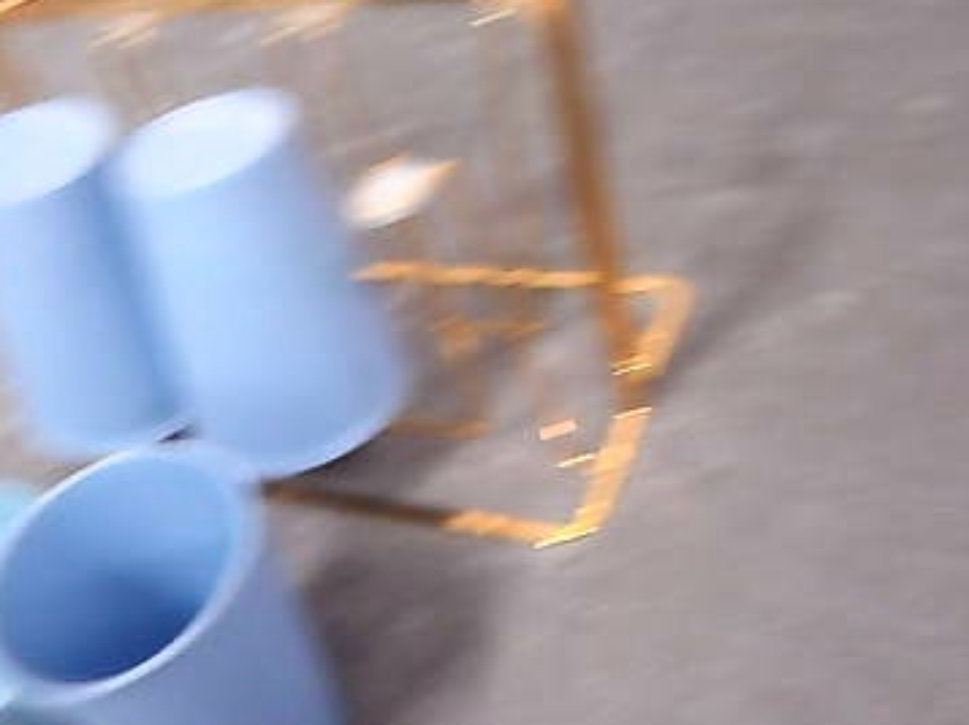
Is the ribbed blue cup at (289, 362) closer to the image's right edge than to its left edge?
no
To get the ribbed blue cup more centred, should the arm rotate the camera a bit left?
yes
